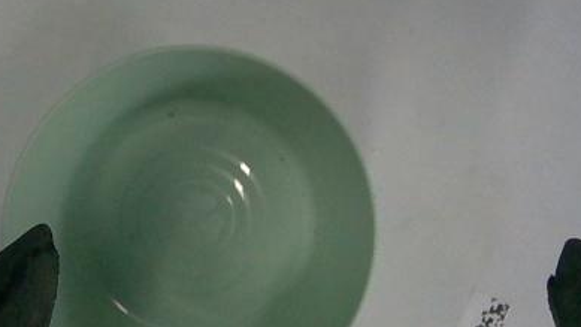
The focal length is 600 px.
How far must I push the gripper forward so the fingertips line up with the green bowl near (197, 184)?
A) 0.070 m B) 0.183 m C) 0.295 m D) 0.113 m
D) 0.113 m

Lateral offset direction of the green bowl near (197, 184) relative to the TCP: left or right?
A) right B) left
B) left

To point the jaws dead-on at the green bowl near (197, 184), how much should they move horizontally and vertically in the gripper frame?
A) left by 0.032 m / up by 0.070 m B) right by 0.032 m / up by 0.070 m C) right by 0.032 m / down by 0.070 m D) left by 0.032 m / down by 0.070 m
D) left by 0.032 m / down by 0.070 m

